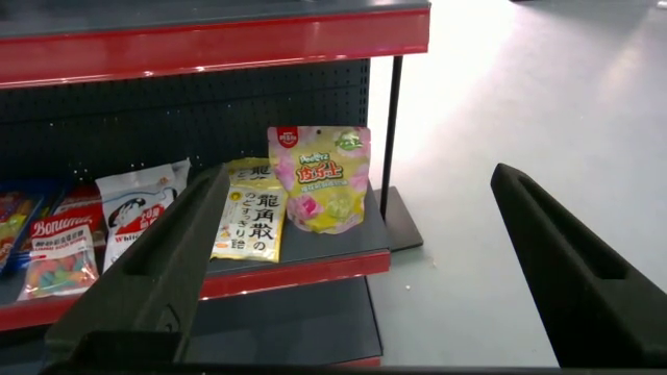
* **camera proximity the spot at (429, 238) vs the spot at (129, 169):** The spot at (129, 169)
* **camera proximity the spot at (635, 194) vs the spot at (568, 97):** The spot at (635, 194)
* **camera proximity the spot at (409, 243) vs the spot at (68, 100):** The spot at (68, 100)
* **the spot at (370, 34) depth value:** 0.3 m
* **dist the spot at (429, 238) to the spot at (409, 243):** 0.1 m
